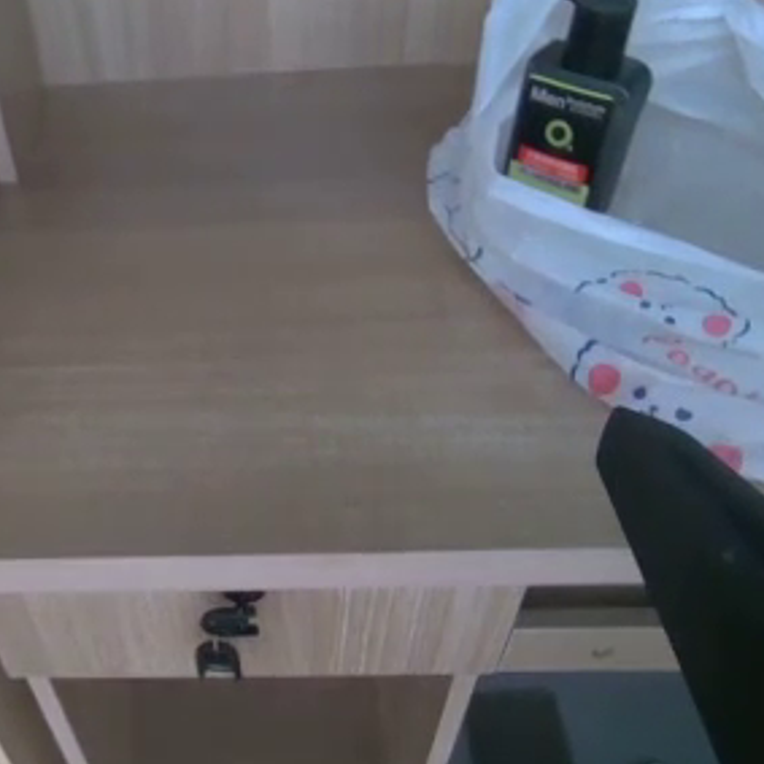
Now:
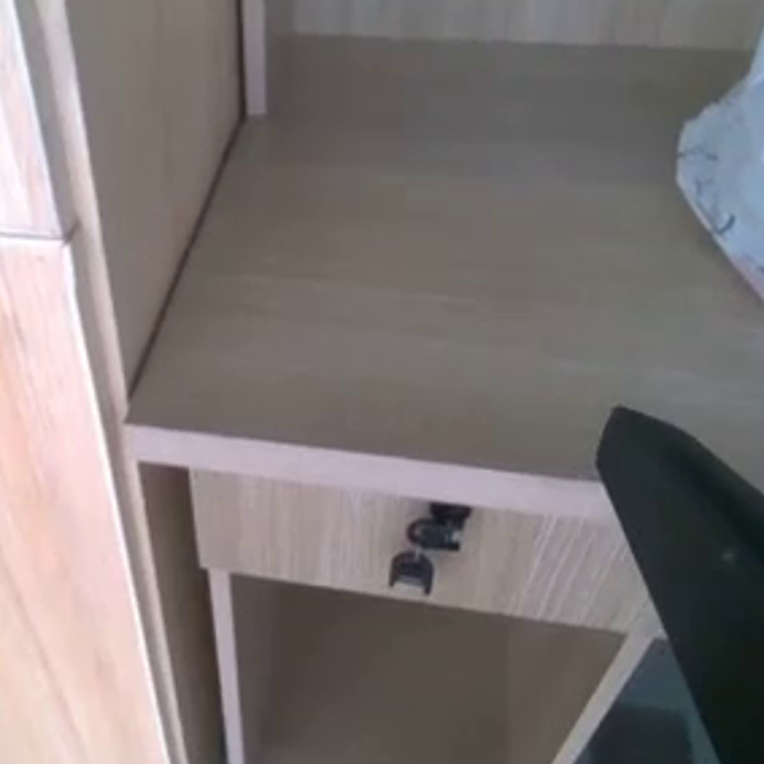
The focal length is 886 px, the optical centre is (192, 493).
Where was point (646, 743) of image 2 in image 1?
[516, 728]
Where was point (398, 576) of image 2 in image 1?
[205, 665]
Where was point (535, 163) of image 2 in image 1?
[295, 202]
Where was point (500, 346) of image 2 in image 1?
[271, 411]
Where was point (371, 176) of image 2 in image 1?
[130, 237]
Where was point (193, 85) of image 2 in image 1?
out of view
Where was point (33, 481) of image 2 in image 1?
out of view
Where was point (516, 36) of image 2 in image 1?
[268, 67]
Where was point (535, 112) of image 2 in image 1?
[292, 146]
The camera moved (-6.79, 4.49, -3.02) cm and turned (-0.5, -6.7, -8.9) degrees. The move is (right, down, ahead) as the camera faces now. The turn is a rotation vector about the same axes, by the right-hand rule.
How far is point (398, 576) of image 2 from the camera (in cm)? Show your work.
Match in image 1: (205, 665)
Lens distortion: small
Without the rotation = (205, 665) rotated by (0.5, 6.7, 8.9) degrees = (282, 666)
Disparity in x = 282 - 398 = -116 px
Pixels from centre = 282 - 192 = 90 px
Depth = (focal length × move right - pixels from centre × move ahead) / disparity = (886 × (-6.79) - 90 × (-3.02)) / (-116) = (-6015.94 - (-271.8)) / (-116) = -5744.14 / (-116) = 49.5 cm
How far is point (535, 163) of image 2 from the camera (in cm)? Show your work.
Match in image 1: (295, 202)
Lens distortion: small
Without the rotation = (295, 202) rotated by (0.5, 6.7, 8.9) degrees = (448, 215)
Disparity in x = 448 - 535 = -87 px
Pixels from centre = 448 - 192 = 256 px
Depth = (focal length × move right - pixels from centre × move ahead) / disparity = (886 × (-6.79) - 256 × (-3.02)) / (-87) = (-6015.94 - (-773.12)) / (-87) = -5242.82 / (-87) = 60.3 cm
